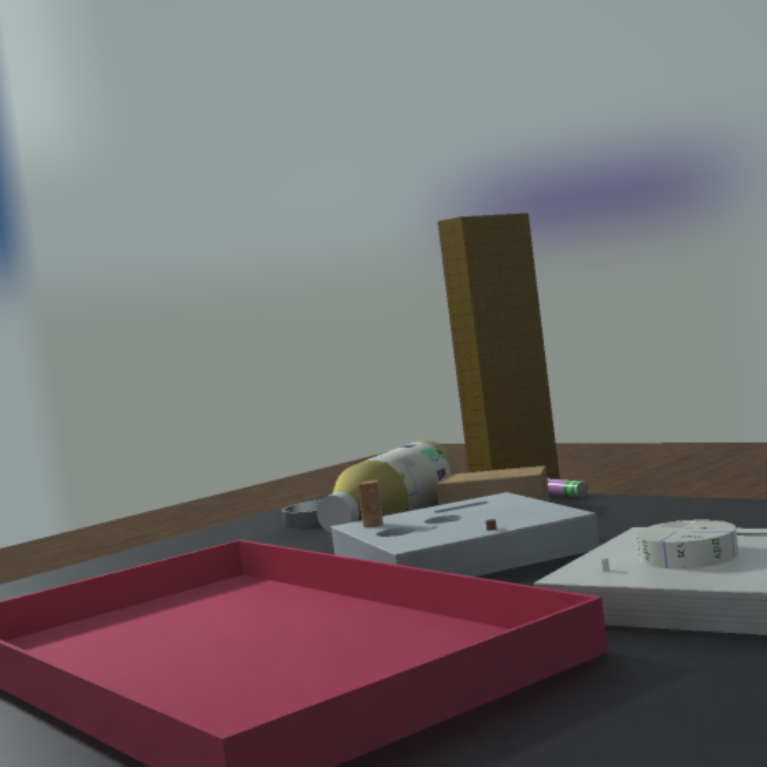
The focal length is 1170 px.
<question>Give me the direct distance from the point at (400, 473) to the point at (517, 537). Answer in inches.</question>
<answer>Approximately 7.5 inches</answer>
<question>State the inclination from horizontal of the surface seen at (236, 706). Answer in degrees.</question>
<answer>Approximately 0°</answer>
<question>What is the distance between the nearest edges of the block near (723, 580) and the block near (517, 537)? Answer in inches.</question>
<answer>Approximately 1.8 inches</answer>
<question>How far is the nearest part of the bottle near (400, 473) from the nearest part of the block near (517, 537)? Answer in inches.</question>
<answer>Approximately 0.4 inches</answer>
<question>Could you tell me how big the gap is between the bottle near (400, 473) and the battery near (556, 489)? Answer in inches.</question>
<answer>Approximately 2.8 inches</answer>
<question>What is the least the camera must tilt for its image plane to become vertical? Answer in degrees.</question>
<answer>Approximately 4°</answer>
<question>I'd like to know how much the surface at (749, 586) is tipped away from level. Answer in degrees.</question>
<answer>Approximately 2°</answer>
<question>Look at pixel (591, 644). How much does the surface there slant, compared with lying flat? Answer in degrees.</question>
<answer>Approximately 90°</answer>
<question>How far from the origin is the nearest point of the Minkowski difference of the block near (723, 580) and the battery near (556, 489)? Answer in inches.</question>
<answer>Approximately 9.3 inches</answer>
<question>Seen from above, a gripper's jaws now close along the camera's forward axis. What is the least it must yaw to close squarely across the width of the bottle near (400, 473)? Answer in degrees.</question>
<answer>Approximately 64°</answer>
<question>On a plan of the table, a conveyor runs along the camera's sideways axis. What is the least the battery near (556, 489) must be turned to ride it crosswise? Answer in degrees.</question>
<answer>Approximately 34°</answer>
